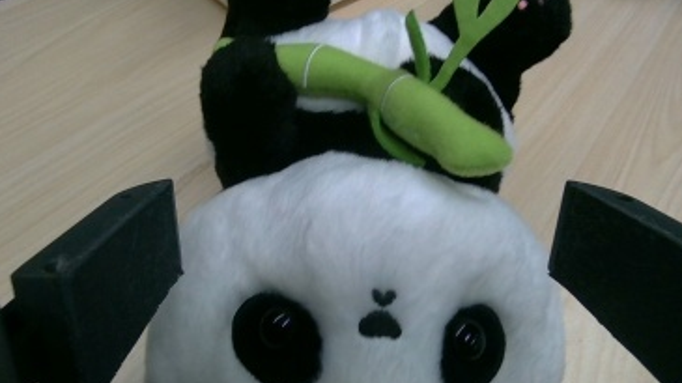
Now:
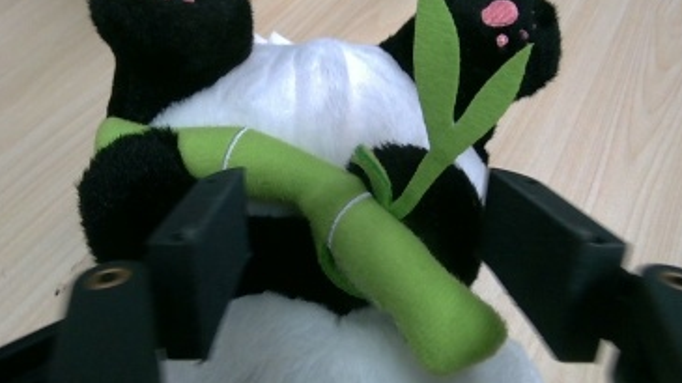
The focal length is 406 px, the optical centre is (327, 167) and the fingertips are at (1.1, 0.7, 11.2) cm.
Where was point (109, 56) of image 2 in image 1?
[200, 52]
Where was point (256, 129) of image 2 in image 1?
[330, 45]
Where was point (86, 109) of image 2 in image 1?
[178, 87]
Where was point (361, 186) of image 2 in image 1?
[407, 72]
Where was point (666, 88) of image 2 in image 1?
out of view
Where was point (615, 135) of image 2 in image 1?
[640, 144]
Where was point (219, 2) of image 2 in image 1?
out of view
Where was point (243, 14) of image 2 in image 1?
out of view
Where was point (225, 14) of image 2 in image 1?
out of view
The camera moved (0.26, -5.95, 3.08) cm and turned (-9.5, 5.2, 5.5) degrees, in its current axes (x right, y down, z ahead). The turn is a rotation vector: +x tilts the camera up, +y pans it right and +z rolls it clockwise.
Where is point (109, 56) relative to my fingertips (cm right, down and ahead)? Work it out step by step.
Same point in image 1: (200, 52)
Lens distortion: small
Corrected for the turn = (200, 52) rotated by (9.5, -5.2, -5.5) degrees = (134, -14)
Shift in y = -14 - 56 = -70 px
Pixels from centre = -14 - 167 = -181 px
Depth = (focal length * move down - pixels from centre * move ahead) / shift = (406 * (-5.95) - (-181) * 3.08) / (-70) = (-2415.7 - (-557.48)) / (-70) = -1858.22 / (-70) = 26.5 cm
Right of the camera = (x - centre x) * depth / focal length = (109 - 327) * 26.5 / 406 = -14.2 cm
Down from the camera = (y - centre y) * depth / focal length = (56 - 167) * 26.5 / 406 = -7.2 cm
From the fingertips = (right, down, depth) - fingertips = (-14.2, -7.2, 26.5) - (1.1, 0.7, 11.2) = (-15.3, -7.9, 15.3) cm
Is that point where the fingertips would close? no
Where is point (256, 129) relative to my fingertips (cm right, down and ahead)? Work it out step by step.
Same point in image 1: (330, 45)
Lens distortion: small
Corrected for the turn = (330, 45) rotated by (9.5, -5.2, -5.5) degrees = (276, -32)
Shift in y = -32 - 129 = -161 px
Pixels from centre = -32 - 167 = -199 px
Depth = (focal length * move down - pixels from centre * move ahead) / shift = (406 * (-5.95) - (-199) * 3.08) / (-161) = (-2415.7 - (-612.92)) / (-161) = -1802.78 / (-161) = 11.2 cm
Right of the camera = (x - centre x) * depth / focal length = (256 - 327) * 11.2 / 406 = -2.0 cm
Down from the camera = (y - centre y) * depth / focal length = (129 - 167) * 11.2 / 406 = -1.0 cm
From the fingertips = (right, down, depth) - fingertips = (-2.0, -1.0, 11.2) - (1.1, 0.7, 11.2) = (-3.1, -1.7, 0.0) cm
Is that point where the fingertips would close? maybe
